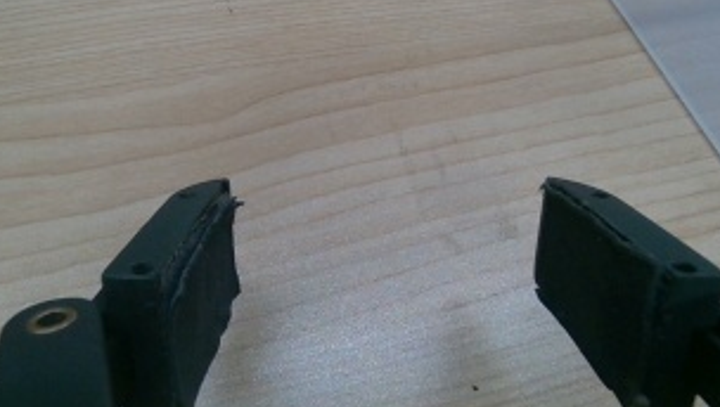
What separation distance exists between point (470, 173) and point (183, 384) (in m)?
0.101

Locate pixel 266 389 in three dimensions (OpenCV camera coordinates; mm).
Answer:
(-21, 42, 117)

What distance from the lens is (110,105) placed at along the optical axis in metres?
0.150

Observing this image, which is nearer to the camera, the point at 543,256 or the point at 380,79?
the point at 543,256

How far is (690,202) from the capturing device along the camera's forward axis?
149mm

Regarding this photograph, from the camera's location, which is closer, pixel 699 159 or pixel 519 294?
pixel 519 294

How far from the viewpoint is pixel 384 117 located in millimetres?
155

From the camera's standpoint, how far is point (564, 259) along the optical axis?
9.1 cm

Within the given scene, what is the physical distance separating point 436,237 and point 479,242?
1.1 cm

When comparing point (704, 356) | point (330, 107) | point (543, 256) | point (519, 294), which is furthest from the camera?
point (330, 107)

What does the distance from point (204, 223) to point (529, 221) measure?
94 millimetres

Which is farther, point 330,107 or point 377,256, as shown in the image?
point 330,107

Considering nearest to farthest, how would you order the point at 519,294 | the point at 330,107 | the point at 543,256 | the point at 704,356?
the point at 704,356 → the point at 543,256 → the point at 519,294 → the point at 330,107

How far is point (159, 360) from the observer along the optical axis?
66 millimetres

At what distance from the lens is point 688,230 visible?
0.476ft

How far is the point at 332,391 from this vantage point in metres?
0.118

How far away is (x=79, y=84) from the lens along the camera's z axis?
15.3 centimetres

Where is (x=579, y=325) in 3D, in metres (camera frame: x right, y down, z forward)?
(0.037, 0.021, 0.089)

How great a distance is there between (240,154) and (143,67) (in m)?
0.047

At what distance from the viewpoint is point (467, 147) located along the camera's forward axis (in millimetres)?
152

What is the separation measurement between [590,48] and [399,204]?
92mm

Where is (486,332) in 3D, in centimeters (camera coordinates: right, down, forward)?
(3.1, 3.1, 12.7)
